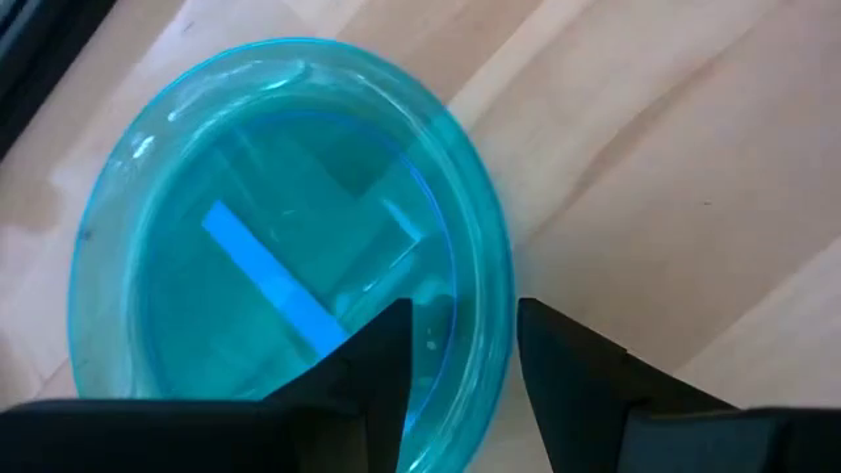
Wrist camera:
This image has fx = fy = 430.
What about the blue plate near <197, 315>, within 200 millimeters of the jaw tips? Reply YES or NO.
YES

